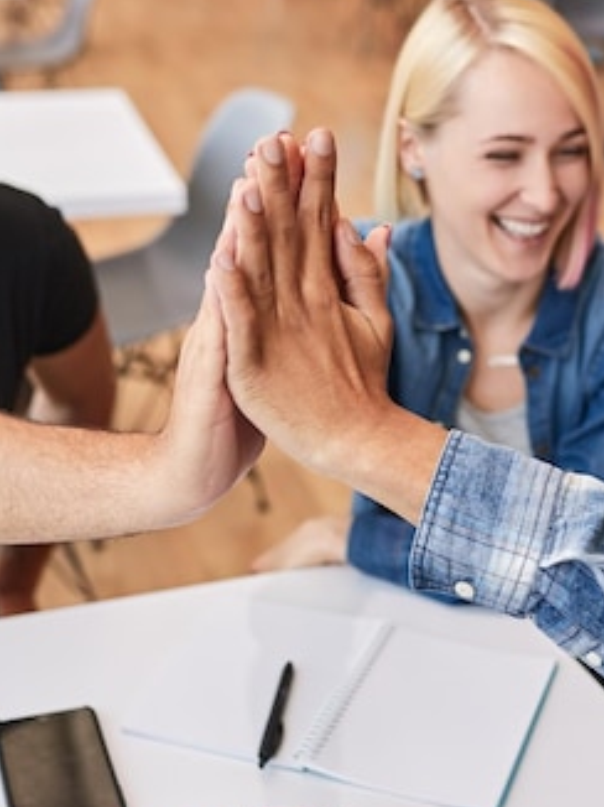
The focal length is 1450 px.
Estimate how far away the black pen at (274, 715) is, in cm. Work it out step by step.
Edges: (289, 661), (265, 767)
Actual span across the view ≈ 10.8 cm
Apparent span = √((289 − 265)² + (767 − 661)²) = 109 px
Depth = focal length × actual span / apparent span = 1450 × 10.8 / 109 = 143.7 cm
